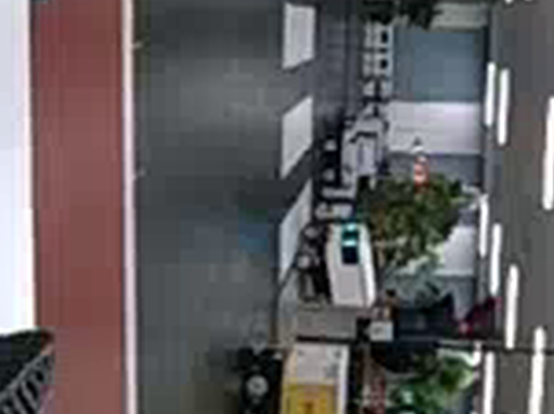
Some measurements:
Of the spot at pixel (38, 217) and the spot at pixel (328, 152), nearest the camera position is the spot at pixel (38, 217).
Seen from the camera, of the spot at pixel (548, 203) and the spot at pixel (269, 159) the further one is the spot at pixel (548, 203).
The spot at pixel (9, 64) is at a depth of 0.5 m.
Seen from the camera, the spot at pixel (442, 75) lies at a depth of 12.6 m.
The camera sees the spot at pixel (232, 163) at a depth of 5.1 m.
